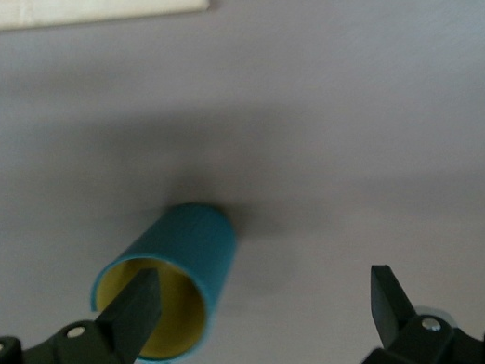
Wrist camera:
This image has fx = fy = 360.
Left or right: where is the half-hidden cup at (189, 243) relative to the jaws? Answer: left
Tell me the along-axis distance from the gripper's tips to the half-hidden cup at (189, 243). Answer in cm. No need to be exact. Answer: 8
